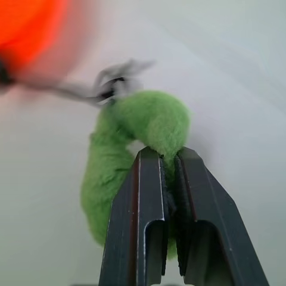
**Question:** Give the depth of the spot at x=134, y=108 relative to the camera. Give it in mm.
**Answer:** Approx. 94 mm

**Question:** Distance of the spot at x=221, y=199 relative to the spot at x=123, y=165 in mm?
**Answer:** Approx. 39 mm

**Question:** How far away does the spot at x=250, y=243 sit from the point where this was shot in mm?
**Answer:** Approx. 57 mm

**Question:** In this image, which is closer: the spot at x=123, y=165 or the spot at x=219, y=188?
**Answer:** The spot at x=219, y=188

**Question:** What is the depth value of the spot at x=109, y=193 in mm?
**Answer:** Approx. 82 mm

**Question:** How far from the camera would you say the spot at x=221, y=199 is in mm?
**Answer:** Approx. 65 mm

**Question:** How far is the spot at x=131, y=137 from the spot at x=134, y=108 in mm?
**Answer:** Approx. 12 mm

